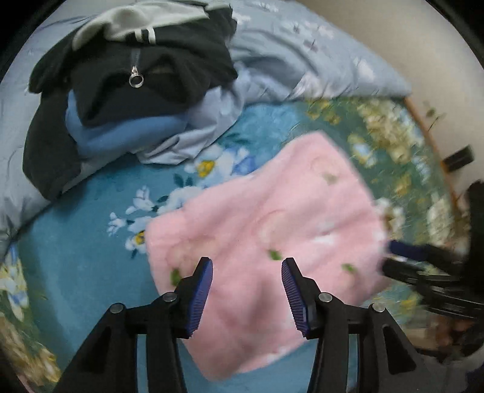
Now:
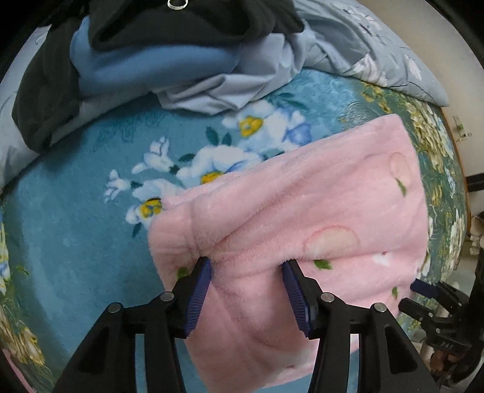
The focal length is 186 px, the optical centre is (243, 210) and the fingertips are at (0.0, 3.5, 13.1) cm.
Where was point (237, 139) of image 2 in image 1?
[196, 180]
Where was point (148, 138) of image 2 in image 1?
[134, 187]
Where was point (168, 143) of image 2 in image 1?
[148, 190]
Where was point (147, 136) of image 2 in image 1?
[133, 185]
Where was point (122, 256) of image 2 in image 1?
[125, 274]
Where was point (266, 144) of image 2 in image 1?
[218, 180]
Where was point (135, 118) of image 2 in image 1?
[123, 172]
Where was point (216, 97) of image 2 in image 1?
[177, 151]
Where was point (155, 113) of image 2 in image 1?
[137, 168]
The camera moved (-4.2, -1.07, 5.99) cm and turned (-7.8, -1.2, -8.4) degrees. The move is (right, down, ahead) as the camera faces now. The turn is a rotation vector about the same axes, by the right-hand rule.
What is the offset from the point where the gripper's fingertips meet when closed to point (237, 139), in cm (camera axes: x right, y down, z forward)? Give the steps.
In image 1: (196, 180)
Lens distortion: small
Corrected for the turn = (196, 180) rotated by (7.8, 1.2, 8.4) degrees = (205, 147)
Shift in x = 205 - 237 = -32 px
Pixels from centre = 205 - 243 = -38 px
Depth = (focal length · move right - pixels from centre · move ahead) / shift = (186 · (-4.2) - (-38) · 5.99) / (-32) = (-781.2 - (-227.62)) / (-32) = -553.58 / (-32) = 17.3 cm
Right of the camera ≈ -0.6 cm
Down from the camera ≈ -6.9 cm
Offset = (right, down, depth) - fingertips = (-0.6, -6.9, 17.3) - (0.0, 3.5, 13.1) = (-0.6, -10.4, 4.2) cm
If I closed now, would that point be between the fingertips? no
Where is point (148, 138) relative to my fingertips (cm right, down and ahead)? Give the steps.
In image 1: (134, 187)
Lens distortion: too large to triangulate
Estimated depth ≈ 15.7 cm
Right of the camera ≈ -9.4 cm
Down from the camera ≈ -7.2 cm
Offset = (right, down, depth) - fingertips = (-9.4, -7.2, 15.7) - (0.0, 3.5, 13.1) = (-9.4, -10.7, 2.6) cm
If I closed now, would that point be between the fingertips? no
